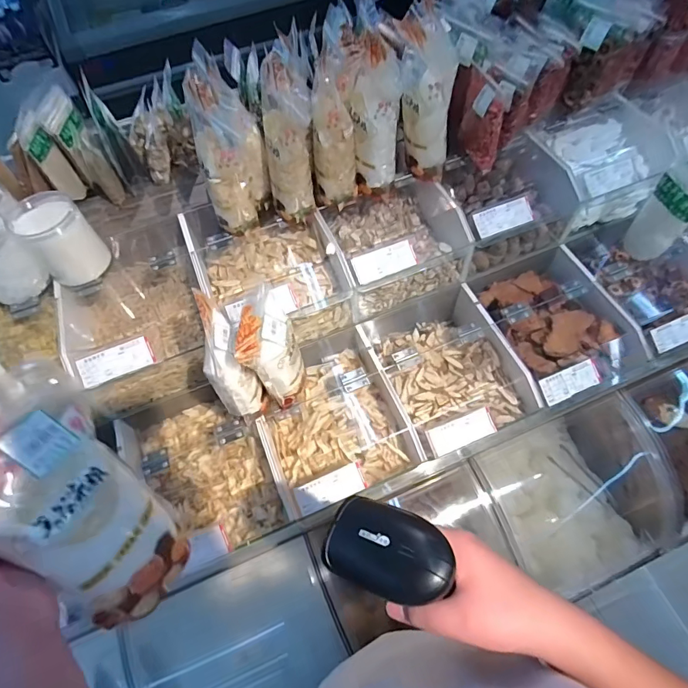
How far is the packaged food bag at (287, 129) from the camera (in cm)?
58.2
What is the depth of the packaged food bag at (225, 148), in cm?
57.8
